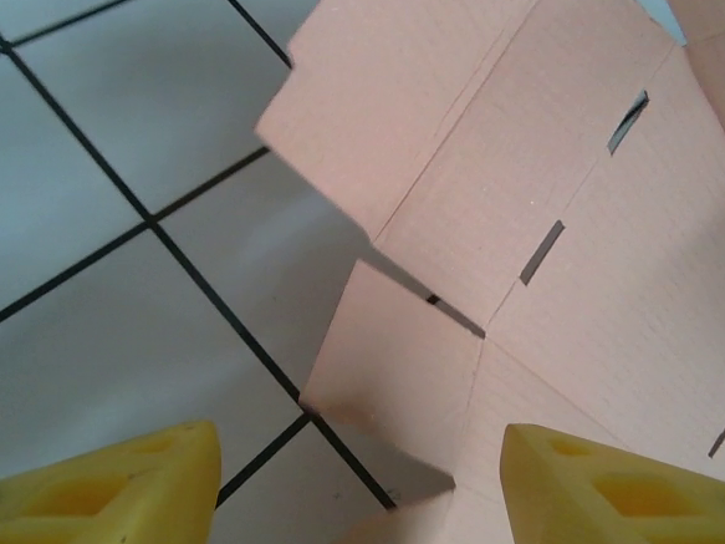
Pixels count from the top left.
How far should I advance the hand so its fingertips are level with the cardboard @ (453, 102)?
5.5cm
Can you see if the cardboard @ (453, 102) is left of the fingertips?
no
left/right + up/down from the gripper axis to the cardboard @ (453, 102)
right 2.2cm; up 5.5cm
